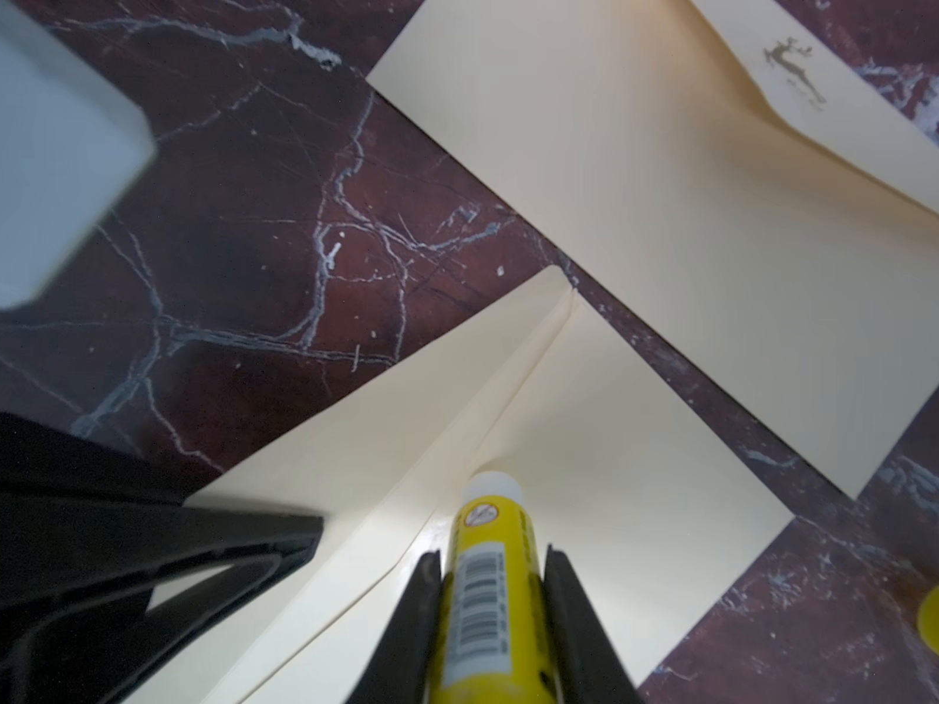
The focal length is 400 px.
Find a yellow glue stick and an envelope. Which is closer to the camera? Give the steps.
Yellow glue stick: pixel (493, 666), depth ≈ 6.2 cm
Envelope: pixel (673, 130), depth ≈ 14.0 cm
Comparison: 6.2 < 14.0
Closer to the camera: yellow glue stick
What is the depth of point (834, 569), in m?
0.144
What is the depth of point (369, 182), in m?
0.139
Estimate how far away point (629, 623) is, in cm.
14.3
